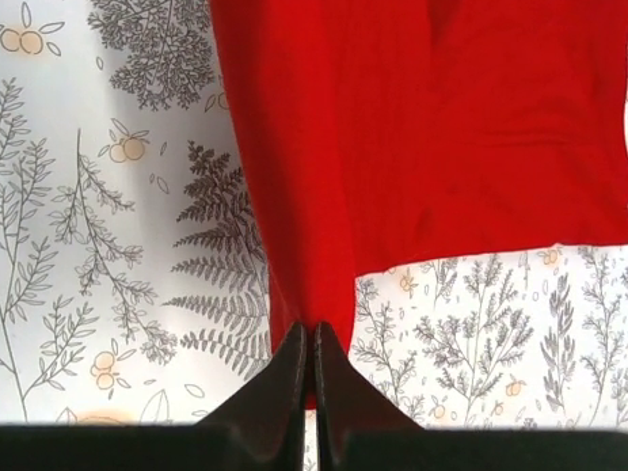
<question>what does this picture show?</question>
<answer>a dark gripper at a folded part of a red cloth, over a white surface with a botanical print.</answer>
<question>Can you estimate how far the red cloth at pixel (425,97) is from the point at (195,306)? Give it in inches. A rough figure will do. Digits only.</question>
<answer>7</answer>
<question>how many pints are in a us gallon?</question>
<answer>8 pints</answer>
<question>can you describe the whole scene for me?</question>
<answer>a bright red cloth is spread over a white surface printed with dark ferns, leafy sprigs and small orange fruits or berries. part of the cloth is bunched into a long fold that runs down toward a dark gripper at the bottom of the view.</answer>
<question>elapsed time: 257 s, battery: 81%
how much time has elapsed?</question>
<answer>257 s</answer>
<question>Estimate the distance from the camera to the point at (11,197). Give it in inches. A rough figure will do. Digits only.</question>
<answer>9</answer>
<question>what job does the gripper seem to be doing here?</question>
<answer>handling or folding a cloth</answer>
